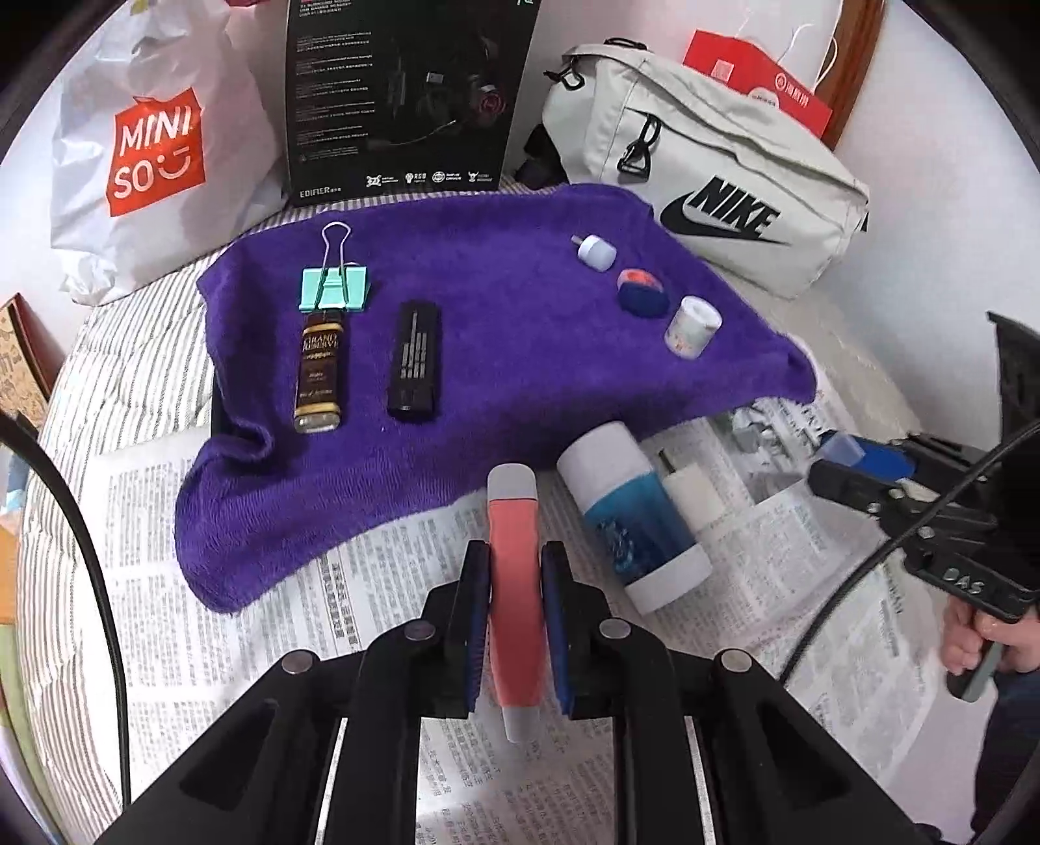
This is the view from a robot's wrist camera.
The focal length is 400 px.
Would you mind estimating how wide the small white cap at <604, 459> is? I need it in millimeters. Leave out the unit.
34
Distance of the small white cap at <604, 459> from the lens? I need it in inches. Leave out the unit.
6.1
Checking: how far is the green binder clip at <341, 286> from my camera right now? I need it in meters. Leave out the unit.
0.207
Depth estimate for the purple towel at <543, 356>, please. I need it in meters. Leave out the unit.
0.219
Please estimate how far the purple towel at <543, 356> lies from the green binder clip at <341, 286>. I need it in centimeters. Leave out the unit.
12.8
